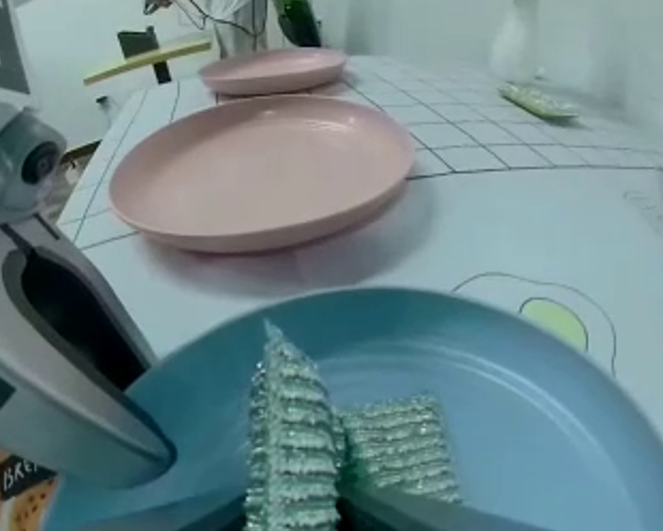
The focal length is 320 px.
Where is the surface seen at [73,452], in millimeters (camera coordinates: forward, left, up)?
(64, 72, -50)

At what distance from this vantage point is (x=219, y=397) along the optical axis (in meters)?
0.12

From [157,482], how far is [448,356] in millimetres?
138

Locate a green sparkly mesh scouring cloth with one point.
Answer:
[287,463]

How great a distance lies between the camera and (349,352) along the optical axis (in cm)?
14.3

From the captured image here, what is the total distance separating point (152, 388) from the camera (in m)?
0.11

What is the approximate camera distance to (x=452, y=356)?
142 mm

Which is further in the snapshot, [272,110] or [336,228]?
[272,110]

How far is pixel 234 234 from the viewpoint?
170 mm

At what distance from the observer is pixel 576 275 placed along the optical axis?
0.20 meters

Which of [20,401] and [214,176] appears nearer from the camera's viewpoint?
[20,401]

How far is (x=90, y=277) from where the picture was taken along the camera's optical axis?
0.391 ft

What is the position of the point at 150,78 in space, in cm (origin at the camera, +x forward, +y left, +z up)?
(210.0, 128.6, 143.8)

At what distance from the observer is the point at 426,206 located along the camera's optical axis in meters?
0.25

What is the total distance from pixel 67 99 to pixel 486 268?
3028 millimetres

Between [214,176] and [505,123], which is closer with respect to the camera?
[214,176]

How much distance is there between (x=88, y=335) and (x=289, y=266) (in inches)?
4.72

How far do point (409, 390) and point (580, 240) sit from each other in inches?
8.12
